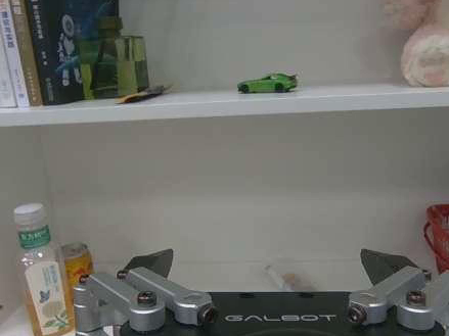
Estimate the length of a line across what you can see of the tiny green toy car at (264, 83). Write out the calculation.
Real size ≈ 7.8 cm
Opposite edges: (239, 84), (296, 82)
Apparent size = √((296 − 239)² + (84 − 82)²) = 57 px
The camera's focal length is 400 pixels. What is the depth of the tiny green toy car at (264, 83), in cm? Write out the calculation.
Distance from the camera = focal length × real size / apparent size = 400 × 7.8 / 57 = 54.7 cm
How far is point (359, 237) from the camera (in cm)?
76.5
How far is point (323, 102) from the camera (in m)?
0.471
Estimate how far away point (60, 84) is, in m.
0.552
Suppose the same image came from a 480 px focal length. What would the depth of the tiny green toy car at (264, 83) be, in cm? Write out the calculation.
Distance from the camera = focal length × real size / apparent size = 480 × 7.8 / 57 = 65.7 cm
